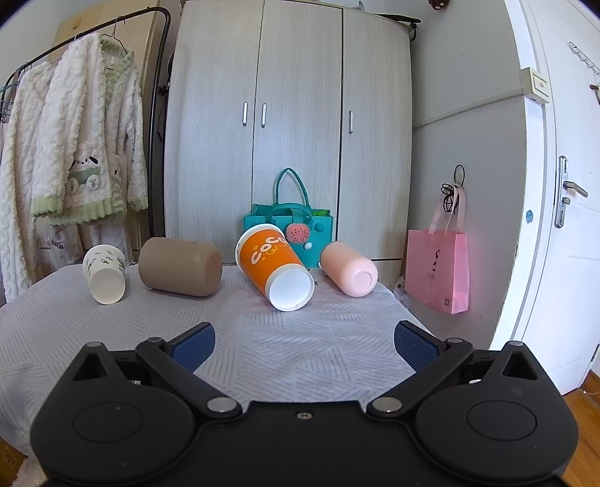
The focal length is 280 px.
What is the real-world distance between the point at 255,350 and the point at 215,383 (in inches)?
2.31

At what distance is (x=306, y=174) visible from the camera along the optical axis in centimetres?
106.1

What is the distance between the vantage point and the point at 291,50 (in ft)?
2.934

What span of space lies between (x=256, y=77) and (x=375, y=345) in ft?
3.461

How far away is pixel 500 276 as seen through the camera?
653 mm

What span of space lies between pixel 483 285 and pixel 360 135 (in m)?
0.753

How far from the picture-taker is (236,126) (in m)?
0.951

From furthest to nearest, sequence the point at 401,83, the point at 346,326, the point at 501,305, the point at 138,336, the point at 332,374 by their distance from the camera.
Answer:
the point at 401,83 → the point at 501,305 → the point at 346,326 → the point at 138,336 → the point at 332,374

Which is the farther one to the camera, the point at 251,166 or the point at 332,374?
the point at 251,166

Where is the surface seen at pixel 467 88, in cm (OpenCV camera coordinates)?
(57.8, -60.5, 71.5)

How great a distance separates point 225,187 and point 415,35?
45.27 inches

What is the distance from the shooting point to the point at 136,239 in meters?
1.073

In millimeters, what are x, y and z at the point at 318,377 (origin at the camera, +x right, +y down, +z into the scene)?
(13, 97, 219)

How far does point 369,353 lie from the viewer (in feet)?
0.837

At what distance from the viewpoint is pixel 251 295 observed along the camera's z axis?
37.4 cm

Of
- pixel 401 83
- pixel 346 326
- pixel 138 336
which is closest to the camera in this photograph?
pixel 138 336

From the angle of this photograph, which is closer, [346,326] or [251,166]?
[346,326]

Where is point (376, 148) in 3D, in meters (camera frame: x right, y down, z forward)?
(0.309, -0.475, 1.089)

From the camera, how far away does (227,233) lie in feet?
3.478

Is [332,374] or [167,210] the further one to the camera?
[167,210]

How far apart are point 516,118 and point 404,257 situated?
2.696ft

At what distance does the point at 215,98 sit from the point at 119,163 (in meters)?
0.436

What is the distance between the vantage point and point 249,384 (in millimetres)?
204
